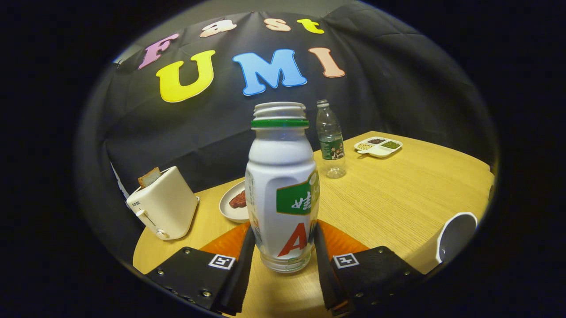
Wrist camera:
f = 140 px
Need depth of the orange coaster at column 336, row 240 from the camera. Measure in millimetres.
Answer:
91
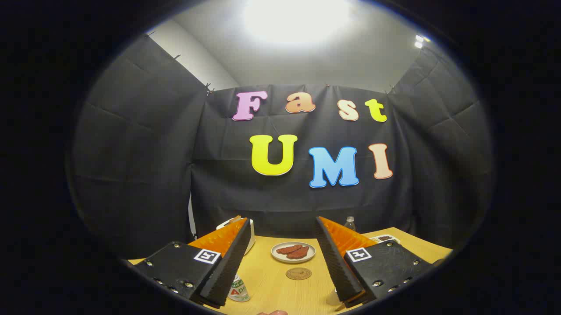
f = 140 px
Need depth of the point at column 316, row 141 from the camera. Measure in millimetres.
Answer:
932
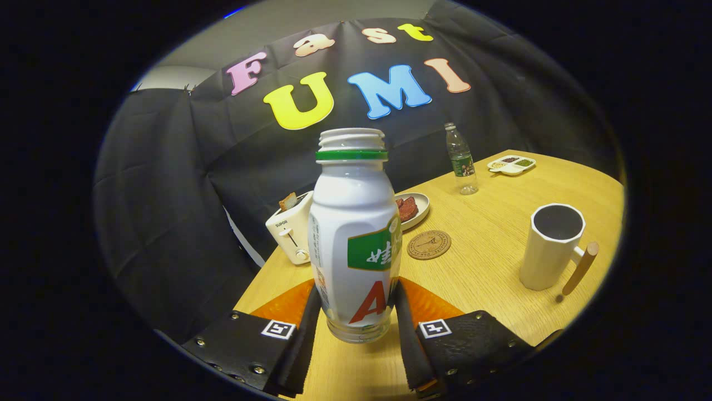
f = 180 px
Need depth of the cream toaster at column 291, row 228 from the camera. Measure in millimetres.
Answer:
387
